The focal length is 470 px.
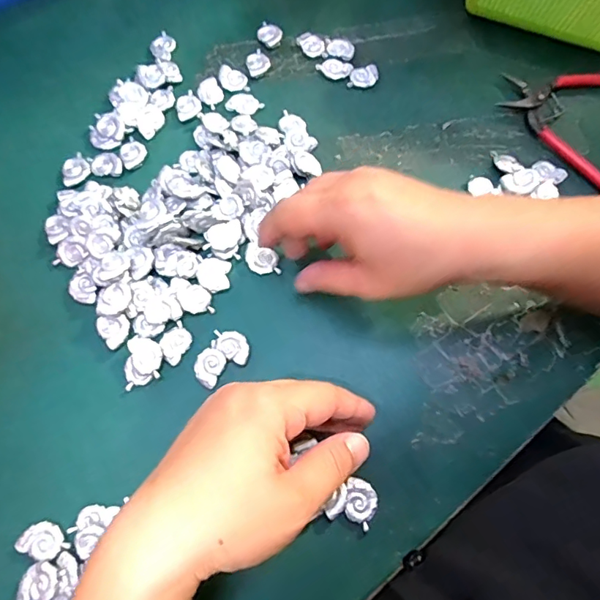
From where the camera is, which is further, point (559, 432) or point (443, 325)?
point (559, 432)

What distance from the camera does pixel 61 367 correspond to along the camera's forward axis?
0.297m

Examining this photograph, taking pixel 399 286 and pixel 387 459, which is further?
pixel 387 459

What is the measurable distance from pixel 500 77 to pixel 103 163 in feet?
1.036

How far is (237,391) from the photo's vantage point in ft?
0.699

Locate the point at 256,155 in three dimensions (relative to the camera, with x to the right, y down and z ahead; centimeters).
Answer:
(-3.1, -10.4, 34.0)

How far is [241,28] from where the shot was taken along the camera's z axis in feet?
1.287

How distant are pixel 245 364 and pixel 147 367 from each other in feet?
0.199

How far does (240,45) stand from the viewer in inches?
15.22

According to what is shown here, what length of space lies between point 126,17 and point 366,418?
37.4 centimetres

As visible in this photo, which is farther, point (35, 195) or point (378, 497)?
point (35, 195)

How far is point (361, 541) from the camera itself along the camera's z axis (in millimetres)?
266

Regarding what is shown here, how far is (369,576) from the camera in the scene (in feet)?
0.858

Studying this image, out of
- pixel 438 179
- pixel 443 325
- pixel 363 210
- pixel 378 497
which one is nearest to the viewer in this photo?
pixel 363 210

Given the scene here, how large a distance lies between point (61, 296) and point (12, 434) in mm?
90

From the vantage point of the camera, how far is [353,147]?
358 millimetres

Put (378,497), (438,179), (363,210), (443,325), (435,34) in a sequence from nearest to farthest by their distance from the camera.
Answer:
1. (363,210)
2. (378,497)
3. (443,325)
4. (438,179)
5. (435,34)

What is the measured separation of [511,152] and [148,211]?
271 mm

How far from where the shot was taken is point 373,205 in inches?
9.35

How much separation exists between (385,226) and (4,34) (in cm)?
36.0

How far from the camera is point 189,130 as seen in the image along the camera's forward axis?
359mm

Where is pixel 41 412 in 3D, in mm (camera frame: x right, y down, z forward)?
(-157, 68, 286)

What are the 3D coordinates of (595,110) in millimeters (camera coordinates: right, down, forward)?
(231, -148, 369)
